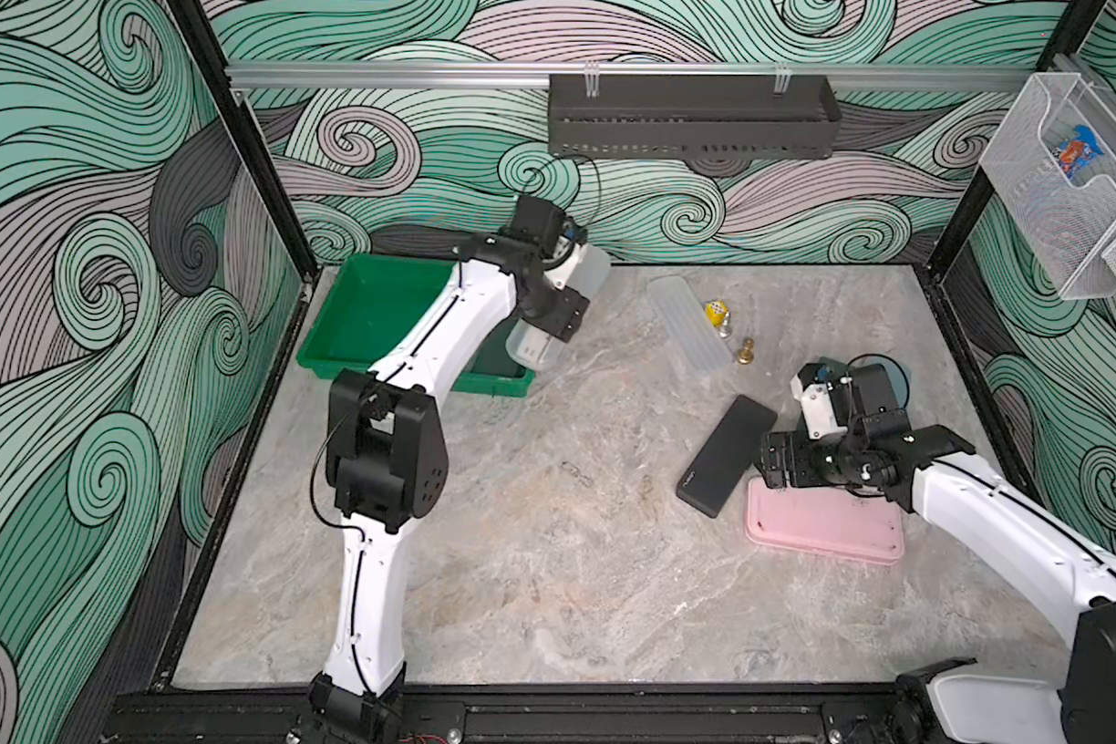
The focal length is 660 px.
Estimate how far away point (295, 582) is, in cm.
86.6
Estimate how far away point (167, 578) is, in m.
0.87
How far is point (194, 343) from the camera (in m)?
0.93
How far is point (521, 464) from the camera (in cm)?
97.8
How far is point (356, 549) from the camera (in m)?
0.60
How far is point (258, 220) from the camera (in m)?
1.11
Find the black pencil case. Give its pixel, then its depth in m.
(708, 484), 0.926 m
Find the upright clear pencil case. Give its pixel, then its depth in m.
(687, 321), 1.136 m
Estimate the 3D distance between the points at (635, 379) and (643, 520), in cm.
23.5
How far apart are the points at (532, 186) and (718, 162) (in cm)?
32.0
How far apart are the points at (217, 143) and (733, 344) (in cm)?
86.5
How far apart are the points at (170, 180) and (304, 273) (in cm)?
38.2
